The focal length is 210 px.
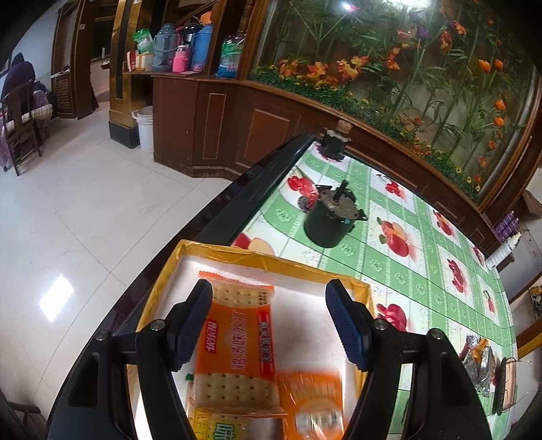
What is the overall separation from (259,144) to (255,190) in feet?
3.550

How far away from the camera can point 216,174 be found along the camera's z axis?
150.8 centimetres

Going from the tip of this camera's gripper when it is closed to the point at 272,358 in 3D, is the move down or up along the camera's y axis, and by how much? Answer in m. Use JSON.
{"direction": "down", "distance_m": 0.058}

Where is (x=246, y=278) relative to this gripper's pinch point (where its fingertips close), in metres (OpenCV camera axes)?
(-0.020, 0.011, 0.053)

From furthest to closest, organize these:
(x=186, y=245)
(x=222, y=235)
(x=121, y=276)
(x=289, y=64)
(x=289, y=64) > (x=121, y=276) > (x=222, y=235) > (x=186, y=245)

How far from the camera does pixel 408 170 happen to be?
3.285ft

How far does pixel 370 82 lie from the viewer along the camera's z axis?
2.722 ft

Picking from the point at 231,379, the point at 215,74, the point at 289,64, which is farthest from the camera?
the point at 215,74

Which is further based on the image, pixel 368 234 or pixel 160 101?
pixel 160 101

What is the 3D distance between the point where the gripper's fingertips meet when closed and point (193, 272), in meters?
0.088

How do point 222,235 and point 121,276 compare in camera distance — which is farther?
point 121,276

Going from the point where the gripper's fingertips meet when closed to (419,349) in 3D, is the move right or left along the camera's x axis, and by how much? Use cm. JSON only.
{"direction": "right", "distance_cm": 6.1}

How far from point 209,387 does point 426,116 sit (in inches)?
55.45

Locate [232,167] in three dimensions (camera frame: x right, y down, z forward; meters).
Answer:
(-0.271, -0.441, 1.473)

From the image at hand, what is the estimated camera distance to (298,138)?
18.89 inches

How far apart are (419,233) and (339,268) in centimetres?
26.6

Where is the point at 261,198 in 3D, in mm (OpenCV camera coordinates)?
(-11, -38, 277)

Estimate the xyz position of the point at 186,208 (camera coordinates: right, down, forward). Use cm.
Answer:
(-53.0, -12.1, 125.0)

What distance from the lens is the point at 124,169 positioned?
52.64 inches

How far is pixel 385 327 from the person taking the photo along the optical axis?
68 millimetres

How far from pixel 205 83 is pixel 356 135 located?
921 mm

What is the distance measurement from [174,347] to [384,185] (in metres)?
0.527

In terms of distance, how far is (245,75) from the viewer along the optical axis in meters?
1.004

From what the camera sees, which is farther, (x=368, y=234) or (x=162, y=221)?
(x=162, y=221)

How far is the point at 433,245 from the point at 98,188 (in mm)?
1853

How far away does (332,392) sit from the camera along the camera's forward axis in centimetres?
14.0

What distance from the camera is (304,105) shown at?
1002mm
